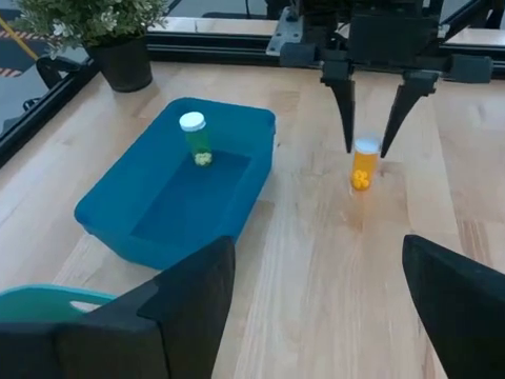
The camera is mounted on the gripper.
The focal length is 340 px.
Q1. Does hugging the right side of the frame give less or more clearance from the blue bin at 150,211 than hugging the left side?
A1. more

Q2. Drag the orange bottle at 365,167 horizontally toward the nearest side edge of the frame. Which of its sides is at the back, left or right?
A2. left

